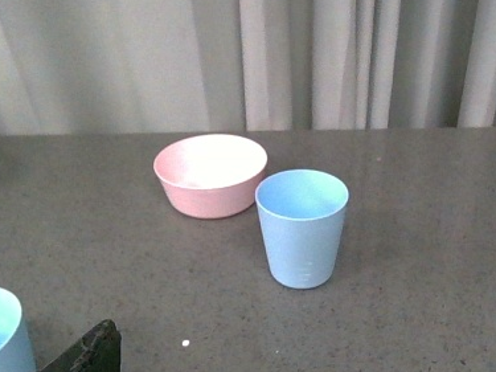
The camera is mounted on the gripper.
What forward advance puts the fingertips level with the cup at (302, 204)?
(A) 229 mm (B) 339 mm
B
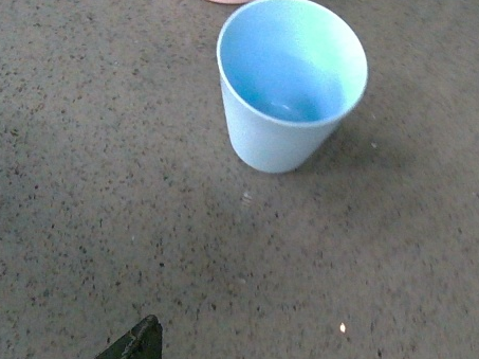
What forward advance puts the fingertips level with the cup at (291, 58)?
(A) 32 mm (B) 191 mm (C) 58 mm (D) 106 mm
B
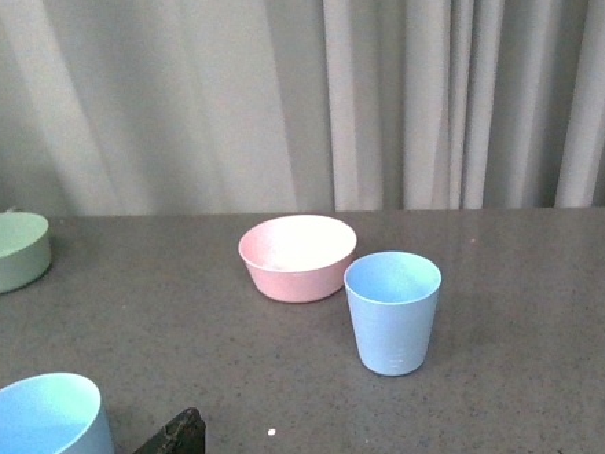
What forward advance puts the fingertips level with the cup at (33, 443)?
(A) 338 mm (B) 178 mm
B
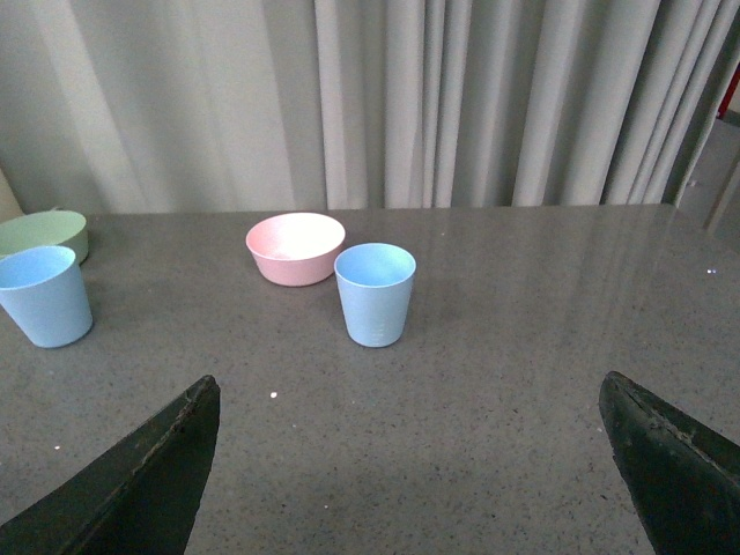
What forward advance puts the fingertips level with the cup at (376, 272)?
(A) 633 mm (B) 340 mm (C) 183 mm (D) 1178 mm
B
